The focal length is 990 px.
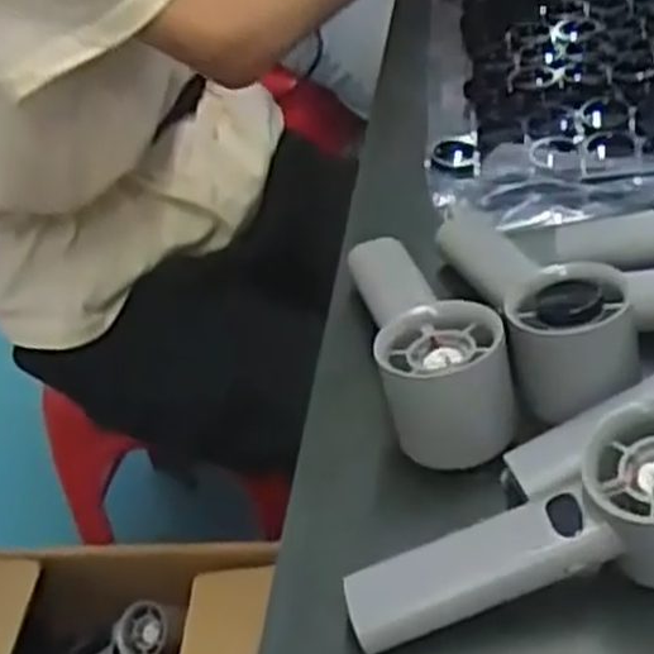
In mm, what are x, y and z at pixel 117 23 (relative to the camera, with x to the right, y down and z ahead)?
(-131, -191, 651)

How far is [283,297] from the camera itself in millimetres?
885

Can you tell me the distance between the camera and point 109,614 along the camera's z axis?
1.01 m

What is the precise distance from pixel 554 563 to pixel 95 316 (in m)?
0.58

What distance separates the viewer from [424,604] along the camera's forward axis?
14.76 inches

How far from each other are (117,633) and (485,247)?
609 millimetres

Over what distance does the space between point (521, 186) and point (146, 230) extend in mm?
402

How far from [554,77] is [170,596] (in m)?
0.62

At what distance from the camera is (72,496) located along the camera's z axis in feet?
3.59

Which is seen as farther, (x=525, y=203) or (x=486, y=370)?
(x=525, y=203)

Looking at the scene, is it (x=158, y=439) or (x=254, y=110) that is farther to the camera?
(x=254, y=110)

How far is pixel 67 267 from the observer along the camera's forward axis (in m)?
0.86

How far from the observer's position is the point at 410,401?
0.42 m

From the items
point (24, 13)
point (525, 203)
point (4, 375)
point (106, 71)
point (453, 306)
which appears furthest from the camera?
point (4, 375)

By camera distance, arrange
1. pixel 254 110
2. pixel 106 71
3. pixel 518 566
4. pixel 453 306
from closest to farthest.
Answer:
pixel 518 566 → pixel 453 306 → pixel 106 71 → pixel 254 110

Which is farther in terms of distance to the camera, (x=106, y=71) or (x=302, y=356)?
(x=302, y=356)

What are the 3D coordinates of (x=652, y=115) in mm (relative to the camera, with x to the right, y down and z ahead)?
(202, -132, 601)

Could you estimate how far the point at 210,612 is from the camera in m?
0.95

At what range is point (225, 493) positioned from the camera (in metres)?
1.39

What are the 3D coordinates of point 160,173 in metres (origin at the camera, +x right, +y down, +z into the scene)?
(-0.139, -0.129, 0.864)

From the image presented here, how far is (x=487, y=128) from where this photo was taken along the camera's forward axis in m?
0.63

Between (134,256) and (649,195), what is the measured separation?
1.560 feet

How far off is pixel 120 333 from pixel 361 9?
40.5cm
